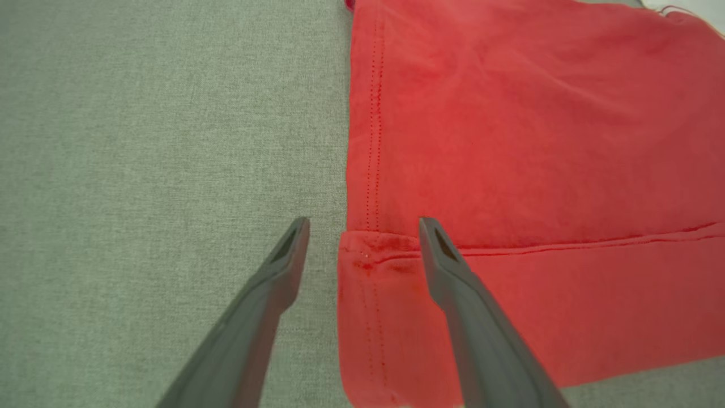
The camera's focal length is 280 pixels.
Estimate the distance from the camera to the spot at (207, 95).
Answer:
15.8 centimeters
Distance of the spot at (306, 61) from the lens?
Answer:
16.5 centimeters
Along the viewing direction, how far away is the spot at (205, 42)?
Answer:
17.1 centimeters
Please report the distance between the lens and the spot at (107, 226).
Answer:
13.7 centimeters
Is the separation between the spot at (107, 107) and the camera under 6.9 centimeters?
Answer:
No
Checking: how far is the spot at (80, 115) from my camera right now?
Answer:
15.6 centimeters
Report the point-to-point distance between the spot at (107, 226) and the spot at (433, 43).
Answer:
20.1 centimeters
